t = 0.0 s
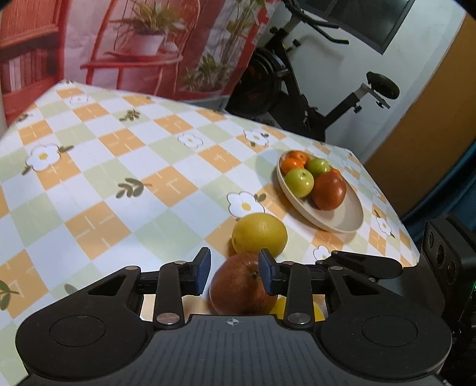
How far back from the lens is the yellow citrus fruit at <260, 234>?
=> The yellow citrus fruit at <260, 234> sits about 8.5in away.
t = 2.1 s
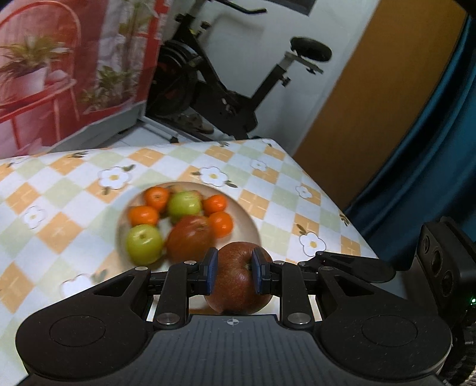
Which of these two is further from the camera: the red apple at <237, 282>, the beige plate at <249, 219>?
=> The beige plate is deeper.
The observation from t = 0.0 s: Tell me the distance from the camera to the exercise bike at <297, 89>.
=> About 45.3in.
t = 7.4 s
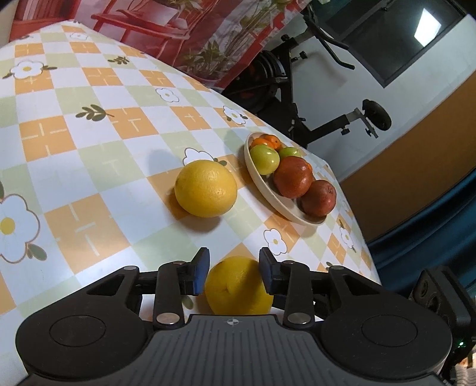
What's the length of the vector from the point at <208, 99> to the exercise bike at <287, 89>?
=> Somewhere around 38.7in.
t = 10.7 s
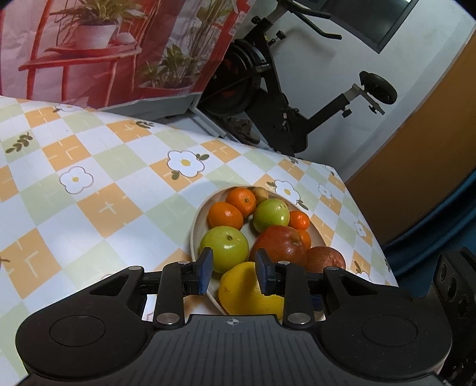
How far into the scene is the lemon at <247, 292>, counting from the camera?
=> That's 6.2in.
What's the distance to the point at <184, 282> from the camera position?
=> Estimated at 4.1in.
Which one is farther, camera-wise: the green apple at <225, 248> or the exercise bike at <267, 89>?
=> The exercise bike is more distant.
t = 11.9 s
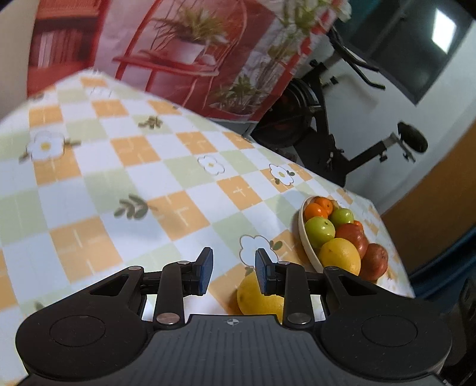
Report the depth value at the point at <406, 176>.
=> 43.3in or so.
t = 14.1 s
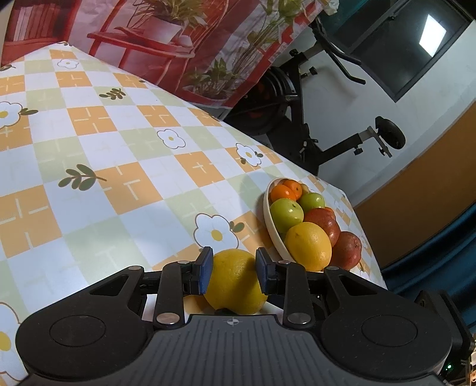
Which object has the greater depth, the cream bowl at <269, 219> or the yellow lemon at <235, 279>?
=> It would be the cream bowl.
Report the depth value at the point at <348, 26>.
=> Approximately 43.4in.
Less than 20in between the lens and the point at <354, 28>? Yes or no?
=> no
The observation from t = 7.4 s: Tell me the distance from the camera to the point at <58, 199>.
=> Its depth is about 5.4in.
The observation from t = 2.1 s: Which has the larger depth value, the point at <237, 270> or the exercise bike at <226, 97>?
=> The exercise bike at <226, 97> is more distant.
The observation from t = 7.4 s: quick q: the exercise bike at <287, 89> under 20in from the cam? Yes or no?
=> no
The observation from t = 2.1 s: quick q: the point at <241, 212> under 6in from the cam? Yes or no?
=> no
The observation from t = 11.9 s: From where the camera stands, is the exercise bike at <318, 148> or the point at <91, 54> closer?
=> Going with the point at <91, 54>.
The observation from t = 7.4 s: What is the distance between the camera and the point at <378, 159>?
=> I'd say 30.5in.
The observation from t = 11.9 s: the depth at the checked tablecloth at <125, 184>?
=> The camera is 8.9in from the checked tablecloth at <125, 184>.
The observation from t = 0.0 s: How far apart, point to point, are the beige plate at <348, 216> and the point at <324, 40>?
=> Straight line: 54.2in.
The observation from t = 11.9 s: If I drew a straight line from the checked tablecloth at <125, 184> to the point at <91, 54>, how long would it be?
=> Around 20.9in, point to point.
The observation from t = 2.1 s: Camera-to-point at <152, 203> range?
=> About 11.1in from the camera.
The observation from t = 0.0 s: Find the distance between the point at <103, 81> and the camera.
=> It's 23.5in away.
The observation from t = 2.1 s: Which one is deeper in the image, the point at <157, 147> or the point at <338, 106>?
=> The point at <338, 106> is further.
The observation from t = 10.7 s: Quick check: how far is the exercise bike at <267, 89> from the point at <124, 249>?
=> I'd say 43.7in.
